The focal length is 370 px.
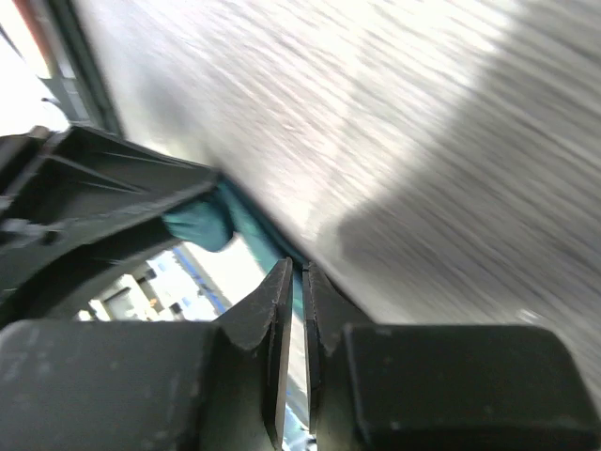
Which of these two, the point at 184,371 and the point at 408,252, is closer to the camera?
the point at 184,371

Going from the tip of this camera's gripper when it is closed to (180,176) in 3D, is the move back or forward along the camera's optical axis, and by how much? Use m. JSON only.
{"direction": "forward", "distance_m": 0.042}

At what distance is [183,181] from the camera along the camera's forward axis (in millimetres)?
189

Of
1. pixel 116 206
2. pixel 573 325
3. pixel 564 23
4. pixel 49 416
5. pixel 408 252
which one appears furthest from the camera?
pixel 116 206

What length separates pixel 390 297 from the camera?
13.5 centimetres

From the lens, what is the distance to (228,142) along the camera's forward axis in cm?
17.3

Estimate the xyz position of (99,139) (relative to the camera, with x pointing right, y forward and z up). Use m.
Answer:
(-0.109, 0.195, 0.046)

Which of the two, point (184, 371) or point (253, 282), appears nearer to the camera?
point (184, 371)

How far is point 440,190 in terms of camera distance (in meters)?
0.090

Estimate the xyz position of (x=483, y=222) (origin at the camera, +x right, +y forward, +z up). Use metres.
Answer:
(0.042, 0.086, 0.001)

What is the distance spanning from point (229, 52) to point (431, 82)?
8.2cm

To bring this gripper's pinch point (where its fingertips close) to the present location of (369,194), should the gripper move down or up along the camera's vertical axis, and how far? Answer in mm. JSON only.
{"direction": "up", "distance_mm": 27}

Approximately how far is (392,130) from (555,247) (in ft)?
0.146

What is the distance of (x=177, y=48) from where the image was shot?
161 millimetres

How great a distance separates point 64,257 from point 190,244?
0.631 ft

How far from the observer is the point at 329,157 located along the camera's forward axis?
4.66 inches

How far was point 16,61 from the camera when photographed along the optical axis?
54.1cm

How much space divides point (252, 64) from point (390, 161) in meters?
0.060

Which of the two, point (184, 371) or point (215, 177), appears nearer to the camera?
point (184, 371)

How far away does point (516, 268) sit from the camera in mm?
85

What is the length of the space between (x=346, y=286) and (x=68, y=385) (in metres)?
0.133

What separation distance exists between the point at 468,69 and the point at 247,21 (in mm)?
74

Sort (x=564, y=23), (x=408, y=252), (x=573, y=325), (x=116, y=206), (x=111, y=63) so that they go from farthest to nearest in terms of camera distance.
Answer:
(x=111, y=63)
(x=116, y=206)
(x=408, y=252)
(x=573, y=325)
(x=564, y=23)

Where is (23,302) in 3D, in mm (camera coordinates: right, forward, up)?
(-141, 184, -39)

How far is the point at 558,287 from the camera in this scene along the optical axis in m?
0.079

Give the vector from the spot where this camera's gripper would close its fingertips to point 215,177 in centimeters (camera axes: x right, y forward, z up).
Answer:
(-4.2, 4.2, 4.3)

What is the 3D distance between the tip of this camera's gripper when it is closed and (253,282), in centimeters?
12.8
